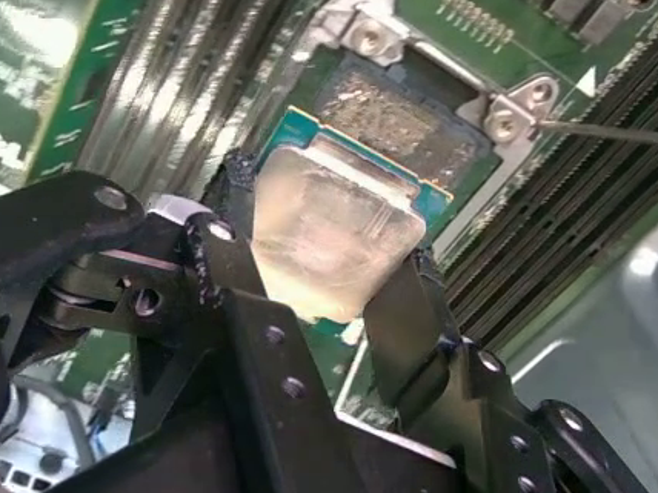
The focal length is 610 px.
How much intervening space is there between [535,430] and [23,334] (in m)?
0.084

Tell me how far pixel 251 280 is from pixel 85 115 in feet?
0.288

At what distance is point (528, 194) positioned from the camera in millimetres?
190

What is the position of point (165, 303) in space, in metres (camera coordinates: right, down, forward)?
(-0.029, 0.010, 0.105)

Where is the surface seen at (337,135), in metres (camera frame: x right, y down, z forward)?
(0.002, -0.025, 0.139)

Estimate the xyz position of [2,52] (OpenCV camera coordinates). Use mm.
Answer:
(-90, -54, 164)

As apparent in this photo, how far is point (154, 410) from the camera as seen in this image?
9.6 cm

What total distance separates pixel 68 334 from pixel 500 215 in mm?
143

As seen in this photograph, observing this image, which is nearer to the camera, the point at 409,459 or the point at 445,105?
the point at 409,459

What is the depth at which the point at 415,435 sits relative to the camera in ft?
0.374

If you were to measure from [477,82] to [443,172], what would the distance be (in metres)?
0.029

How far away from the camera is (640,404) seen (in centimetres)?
18.0

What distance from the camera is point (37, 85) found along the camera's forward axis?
0.556 ft

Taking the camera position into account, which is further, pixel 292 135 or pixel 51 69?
pixel 51 69

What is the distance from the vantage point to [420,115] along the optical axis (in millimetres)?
177

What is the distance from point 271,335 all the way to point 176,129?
107 millimetres

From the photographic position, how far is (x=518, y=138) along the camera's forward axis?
181 mm

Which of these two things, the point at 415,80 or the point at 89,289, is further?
the point at 415,80

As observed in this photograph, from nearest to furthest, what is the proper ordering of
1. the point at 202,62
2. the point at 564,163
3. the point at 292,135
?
the point at 292,135 → the point at 202,62 → the point at 564,163

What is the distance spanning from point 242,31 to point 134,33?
2.8 cm

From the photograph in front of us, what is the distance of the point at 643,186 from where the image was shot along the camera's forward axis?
0.635 ft

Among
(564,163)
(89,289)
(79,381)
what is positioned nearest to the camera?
(89,289)

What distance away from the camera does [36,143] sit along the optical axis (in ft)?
0.469
